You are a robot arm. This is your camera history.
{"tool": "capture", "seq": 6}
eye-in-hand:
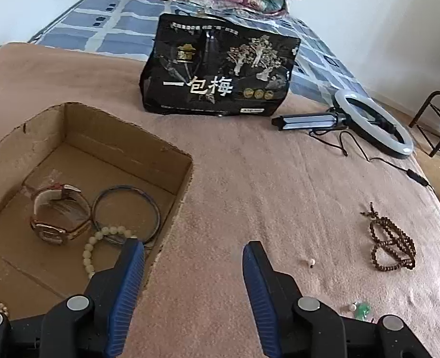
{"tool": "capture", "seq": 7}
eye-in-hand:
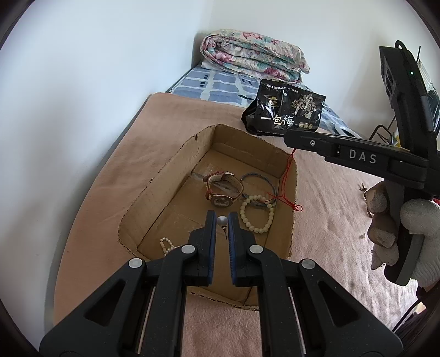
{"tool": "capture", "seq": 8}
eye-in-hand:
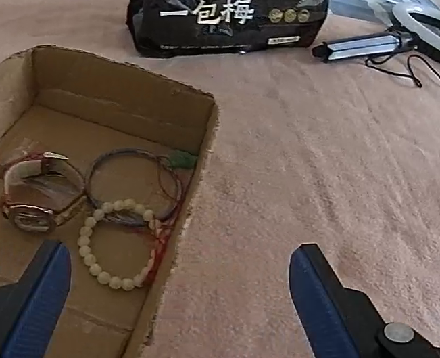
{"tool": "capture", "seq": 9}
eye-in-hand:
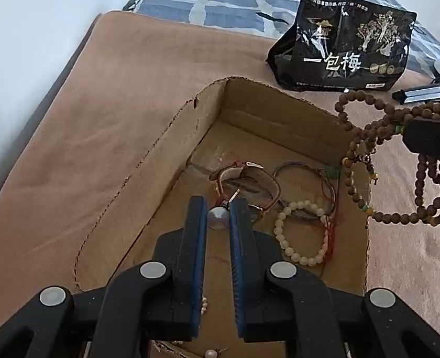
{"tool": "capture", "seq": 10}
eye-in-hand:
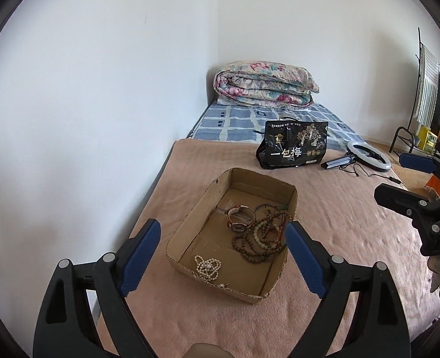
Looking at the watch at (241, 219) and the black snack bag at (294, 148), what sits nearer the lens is the watch.
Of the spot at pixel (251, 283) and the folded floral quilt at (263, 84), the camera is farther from the folded floral quilt at (263, 84).
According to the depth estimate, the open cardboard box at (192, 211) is 0.311 m from the camera.
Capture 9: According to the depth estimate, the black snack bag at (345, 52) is 0.427 m from the camera.
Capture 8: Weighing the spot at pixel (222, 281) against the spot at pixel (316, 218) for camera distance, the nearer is the spot at pixel (222, 281).
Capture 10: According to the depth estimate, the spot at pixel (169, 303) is 0.229 m from the camera.
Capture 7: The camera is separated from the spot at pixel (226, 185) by 0.283 m.
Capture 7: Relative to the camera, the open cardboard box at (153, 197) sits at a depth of 0.200 m.
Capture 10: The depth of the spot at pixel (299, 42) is 1.118 m.
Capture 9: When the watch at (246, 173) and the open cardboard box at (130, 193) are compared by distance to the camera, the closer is the open cardboard box.
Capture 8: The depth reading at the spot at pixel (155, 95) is 0.312 m.
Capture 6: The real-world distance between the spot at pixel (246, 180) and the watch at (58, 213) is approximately 0.235 m.
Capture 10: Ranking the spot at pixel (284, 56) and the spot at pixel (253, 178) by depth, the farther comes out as the spot at pixel (284, 56).
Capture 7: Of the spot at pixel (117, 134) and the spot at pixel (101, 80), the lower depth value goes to the spot at pixel (101, 80).
